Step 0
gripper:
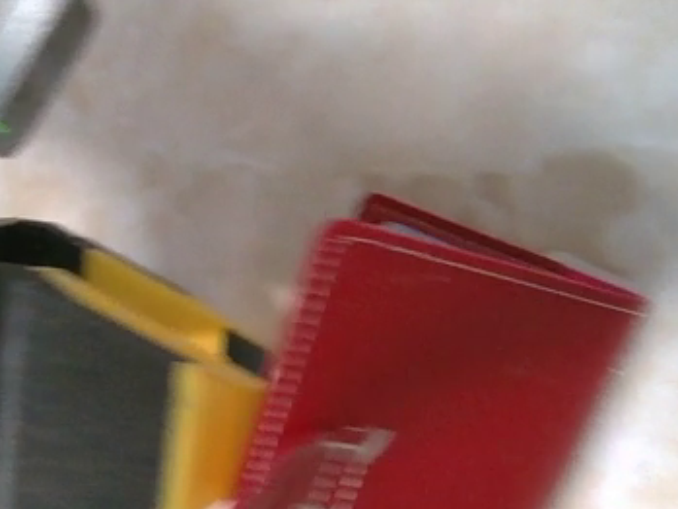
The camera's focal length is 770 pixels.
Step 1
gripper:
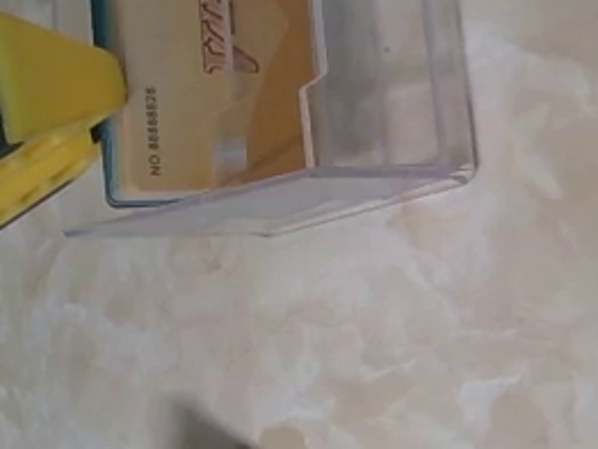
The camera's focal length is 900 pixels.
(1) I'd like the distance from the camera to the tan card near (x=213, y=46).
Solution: about 26.5 centimeters
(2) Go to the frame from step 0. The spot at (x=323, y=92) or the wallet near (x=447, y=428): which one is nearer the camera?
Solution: the wallet near (x=447, y=428)
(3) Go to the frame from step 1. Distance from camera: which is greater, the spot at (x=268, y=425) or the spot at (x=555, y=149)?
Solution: the spot at (x=268, y=425)
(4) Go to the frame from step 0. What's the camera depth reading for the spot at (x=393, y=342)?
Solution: about 15.1 centimeters
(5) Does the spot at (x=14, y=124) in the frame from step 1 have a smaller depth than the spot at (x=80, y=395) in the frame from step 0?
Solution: no
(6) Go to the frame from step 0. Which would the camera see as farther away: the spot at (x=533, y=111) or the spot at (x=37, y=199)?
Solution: the spot at (x=37, y=199)
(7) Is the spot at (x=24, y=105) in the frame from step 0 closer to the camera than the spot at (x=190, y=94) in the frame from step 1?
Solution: yes
